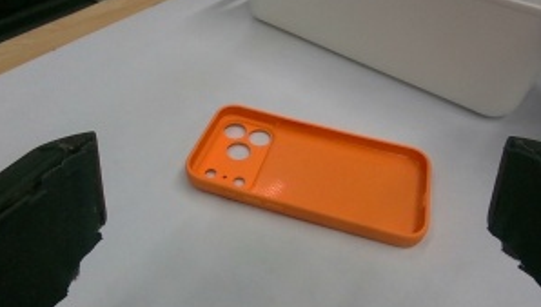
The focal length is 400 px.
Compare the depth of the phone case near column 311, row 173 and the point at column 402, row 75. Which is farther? point at column 402, row 75
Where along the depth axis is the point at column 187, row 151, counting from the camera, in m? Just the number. 0.280
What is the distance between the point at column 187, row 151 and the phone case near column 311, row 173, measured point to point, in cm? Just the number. 8.8
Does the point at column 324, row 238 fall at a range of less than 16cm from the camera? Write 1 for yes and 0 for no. 0
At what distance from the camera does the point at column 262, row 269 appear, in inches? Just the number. 8.7
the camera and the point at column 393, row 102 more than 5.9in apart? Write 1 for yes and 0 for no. 1
